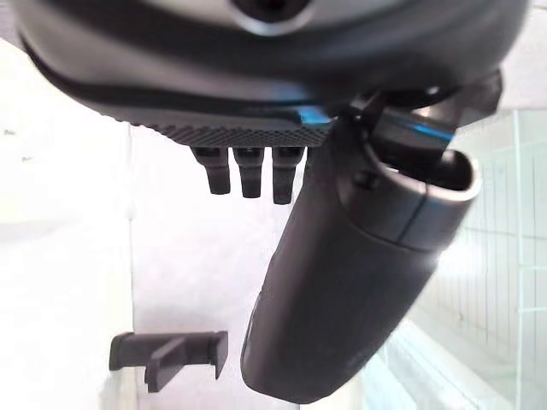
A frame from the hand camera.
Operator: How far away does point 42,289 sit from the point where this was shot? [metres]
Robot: 0.336 m
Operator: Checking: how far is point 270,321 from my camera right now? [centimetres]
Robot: 8.5 cm
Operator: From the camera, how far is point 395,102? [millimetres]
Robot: 47 mm
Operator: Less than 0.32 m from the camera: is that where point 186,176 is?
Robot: no
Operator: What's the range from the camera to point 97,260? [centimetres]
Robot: 45.9 cm
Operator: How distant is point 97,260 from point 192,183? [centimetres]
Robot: 21.7 cm
